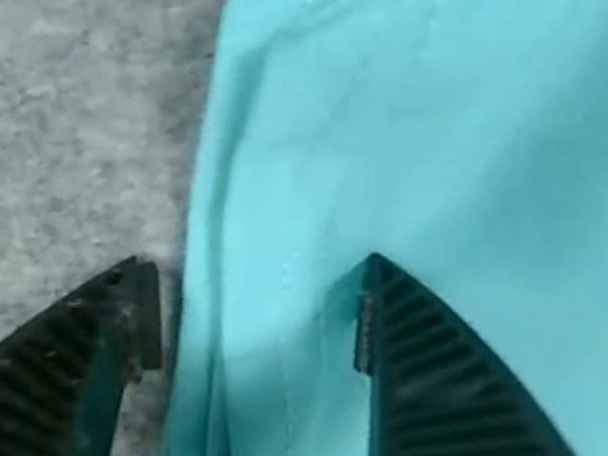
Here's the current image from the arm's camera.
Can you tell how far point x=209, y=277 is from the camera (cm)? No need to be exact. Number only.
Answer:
12
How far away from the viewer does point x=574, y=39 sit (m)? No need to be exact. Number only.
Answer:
0.11
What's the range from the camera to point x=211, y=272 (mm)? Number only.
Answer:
118
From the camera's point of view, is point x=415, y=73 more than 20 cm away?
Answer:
Nope
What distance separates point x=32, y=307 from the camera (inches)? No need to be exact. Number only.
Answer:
5
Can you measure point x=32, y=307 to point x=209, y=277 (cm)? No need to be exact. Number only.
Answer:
3
